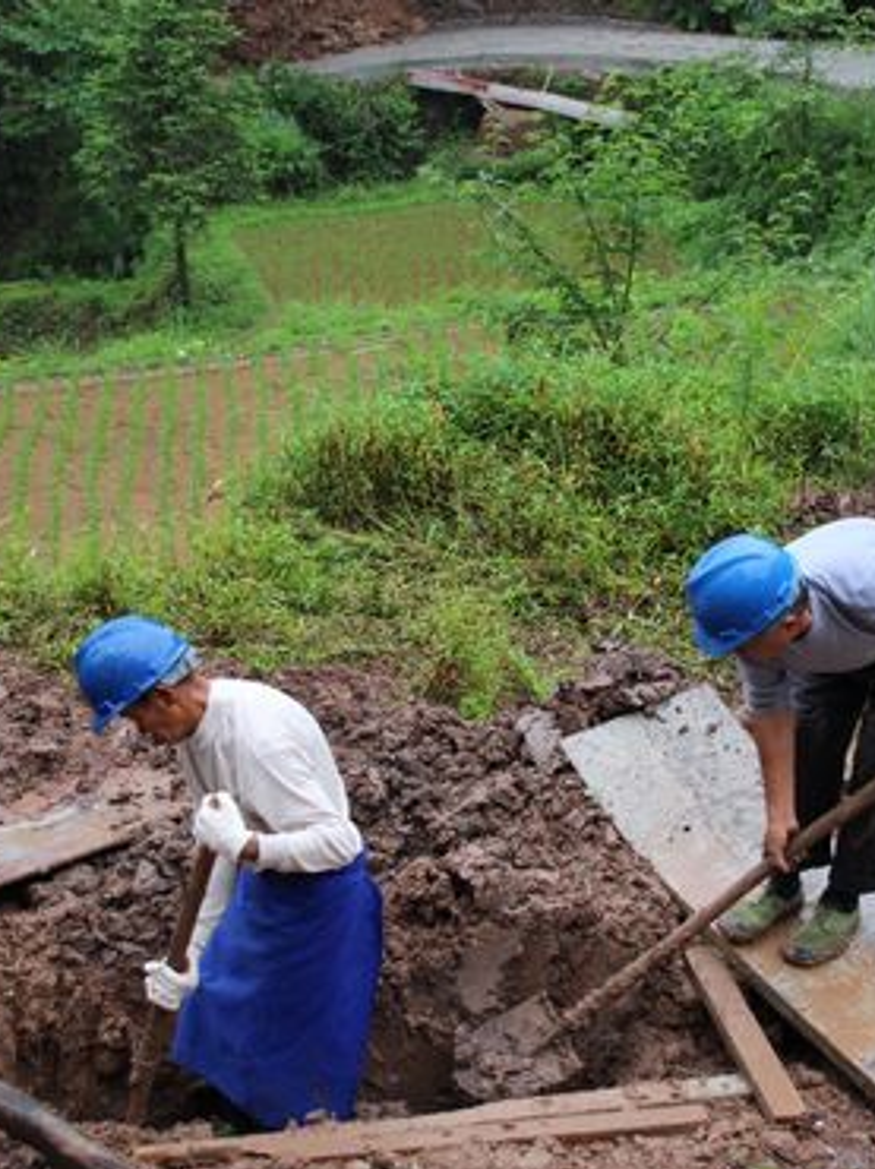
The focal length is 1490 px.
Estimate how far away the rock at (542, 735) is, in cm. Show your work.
Endpoints: (528, 707), (550, 772)
True size ≈ 23.8 cm
Size in pixels = √((550 - 528)² + (772 - 707)²) = 69 px
Depth = focal length · true size / size in pixels = 1490 · 23.8 / 69 = 513.9 cm
